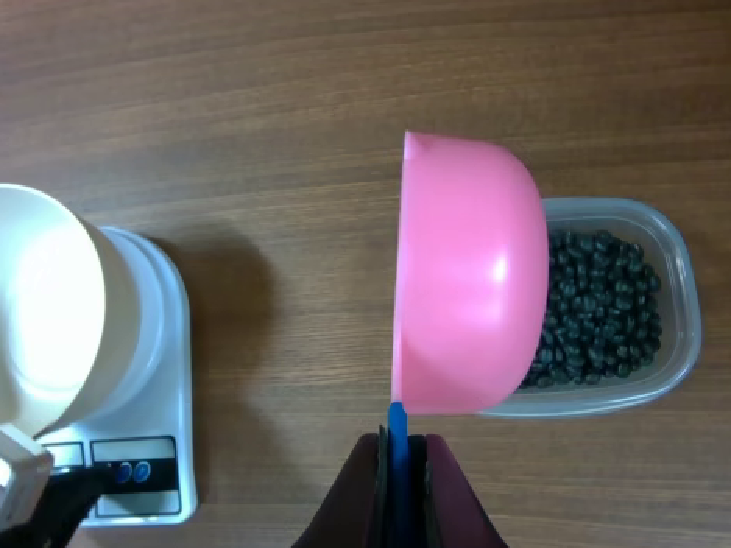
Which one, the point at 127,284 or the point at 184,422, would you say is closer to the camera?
the point at 127,284

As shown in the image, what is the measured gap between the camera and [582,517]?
32.1cm

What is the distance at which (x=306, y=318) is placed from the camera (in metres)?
0.39

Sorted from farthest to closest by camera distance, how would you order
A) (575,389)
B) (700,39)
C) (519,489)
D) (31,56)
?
(31,56) > (700,39) > (519,489) > (575,389)

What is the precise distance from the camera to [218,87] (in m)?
0.44

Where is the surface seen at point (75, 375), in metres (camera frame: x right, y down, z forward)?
(-0.206, 0.073, 0.374)

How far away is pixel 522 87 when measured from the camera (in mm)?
379

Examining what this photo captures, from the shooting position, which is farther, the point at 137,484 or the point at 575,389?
the point at 137,484

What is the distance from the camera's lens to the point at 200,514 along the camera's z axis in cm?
37.7

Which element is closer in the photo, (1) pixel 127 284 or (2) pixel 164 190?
(1) pixel 127 284

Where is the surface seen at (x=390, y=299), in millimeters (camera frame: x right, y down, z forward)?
(19, 19, 374)

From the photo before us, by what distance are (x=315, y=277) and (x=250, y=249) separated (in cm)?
5.9

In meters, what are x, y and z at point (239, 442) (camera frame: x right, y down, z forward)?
(-0.092, 0.125, 0.380)

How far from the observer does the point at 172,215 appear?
0.42 meters

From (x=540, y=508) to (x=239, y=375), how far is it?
23.4 cm

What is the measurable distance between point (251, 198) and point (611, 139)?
279 mm

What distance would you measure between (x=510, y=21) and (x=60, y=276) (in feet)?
1.29

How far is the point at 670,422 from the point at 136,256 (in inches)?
15.28

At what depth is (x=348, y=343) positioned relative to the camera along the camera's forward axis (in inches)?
14.77

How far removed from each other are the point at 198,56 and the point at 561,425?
417 mm

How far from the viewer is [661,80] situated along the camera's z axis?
35.8 centimetres

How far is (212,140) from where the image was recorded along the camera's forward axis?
42.9 centimetres

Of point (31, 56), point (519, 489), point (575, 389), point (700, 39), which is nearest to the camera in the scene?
point (575, 389)
